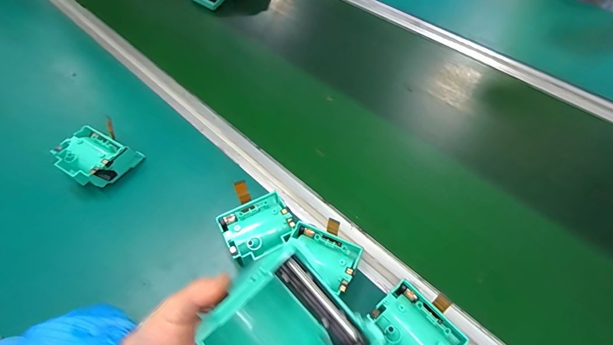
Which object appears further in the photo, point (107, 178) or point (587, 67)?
point (587, 67)

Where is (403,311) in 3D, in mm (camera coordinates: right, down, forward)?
(88, 126, 318)

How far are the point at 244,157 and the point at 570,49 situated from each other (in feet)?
2.41

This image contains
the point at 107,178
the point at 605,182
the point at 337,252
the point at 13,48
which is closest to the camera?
the point at 337,252

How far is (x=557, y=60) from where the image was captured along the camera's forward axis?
76.1cm

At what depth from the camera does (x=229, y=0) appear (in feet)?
2.53

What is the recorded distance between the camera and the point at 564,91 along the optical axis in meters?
0.61

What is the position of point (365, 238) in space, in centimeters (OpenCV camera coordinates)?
(6.8, 7.6, 40.5)

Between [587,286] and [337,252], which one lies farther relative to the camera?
[587,286]

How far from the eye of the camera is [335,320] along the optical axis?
0.19m

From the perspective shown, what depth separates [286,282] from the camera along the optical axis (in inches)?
7.44

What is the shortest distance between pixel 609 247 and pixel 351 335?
69.7 cm

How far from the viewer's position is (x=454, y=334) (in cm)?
30.7

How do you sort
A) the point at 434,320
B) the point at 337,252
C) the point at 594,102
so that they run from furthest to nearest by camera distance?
the point at 594,102 → the point at 337,252 → the point at 434,320

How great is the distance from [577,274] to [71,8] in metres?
1.16

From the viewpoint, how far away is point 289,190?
0.45 metres

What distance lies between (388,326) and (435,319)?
4.2 centimetres

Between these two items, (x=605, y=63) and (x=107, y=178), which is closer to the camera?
(x=107, y=178)

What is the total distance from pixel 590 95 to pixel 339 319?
645mm

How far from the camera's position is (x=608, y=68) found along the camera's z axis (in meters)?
0.70

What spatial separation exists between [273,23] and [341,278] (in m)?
0.93

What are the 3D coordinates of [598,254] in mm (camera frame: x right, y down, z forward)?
(535, 151, 640)

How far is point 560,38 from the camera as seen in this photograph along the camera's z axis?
29.54 inches
